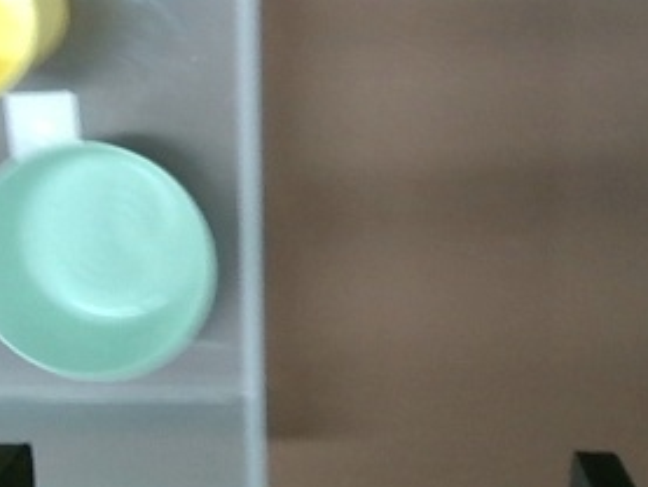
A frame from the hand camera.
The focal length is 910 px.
Please tell me the depth of the spot at pixel x=445, y=485 as seen from the camera. Answer in mm.

528

I need to know: is the spot at pixel x=462, y=99 over 800 millimeters from the camera?

No.

What's the depth of the spot at pixel x=113, y=460 in this frame? Answer in mm.

467

how far the spot at pixel x=462, y=99 from the spot at pixel x=221, y=410
Answer in mm.

213

Tell me how far into the scene the spot at pixel x=221, y=410 sits, measured from the camera. Answer in mm.

508

Tell me the distance from the camera to the spot at pixel x=349, y=286. Answer in mm.

495

how far away is the spot at pixel x=368, y=305 from the camera in this shot
Answer in mm.

498

Report the depth value at the spot at pixel x=36, y=148. Answer in mm.

478

